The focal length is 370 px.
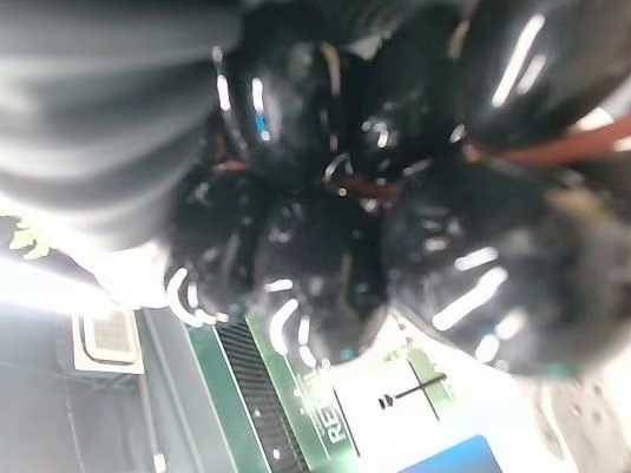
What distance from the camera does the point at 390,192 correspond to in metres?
0.076

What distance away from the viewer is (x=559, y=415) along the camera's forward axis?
19.3 cm

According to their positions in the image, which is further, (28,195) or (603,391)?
(603,391)

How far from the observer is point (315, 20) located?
6.5cm

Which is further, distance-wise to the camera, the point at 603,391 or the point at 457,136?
the point at 603,391

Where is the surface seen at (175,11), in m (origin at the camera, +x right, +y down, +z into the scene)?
(-0.020, -0.031, 0.052)

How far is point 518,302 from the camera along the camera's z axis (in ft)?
0.173

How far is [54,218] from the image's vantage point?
0.222 ft

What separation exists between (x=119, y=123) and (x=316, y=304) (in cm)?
4.6

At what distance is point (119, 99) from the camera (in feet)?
0.186

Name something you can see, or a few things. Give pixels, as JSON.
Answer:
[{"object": "grapes", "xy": [396, 215]}]

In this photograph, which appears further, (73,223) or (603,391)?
(603,391)

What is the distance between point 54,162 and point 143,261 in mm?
40

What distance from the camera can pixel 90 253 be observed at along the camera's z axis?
83mm

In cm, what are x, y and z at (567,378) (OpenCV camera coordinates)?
(4.0, 2.3, 6.3)

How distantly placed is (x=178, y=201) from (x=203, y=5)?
39mm

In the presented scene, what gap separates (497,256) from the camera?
5.4cm

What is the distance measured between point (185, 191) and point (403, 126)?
0.046 metres
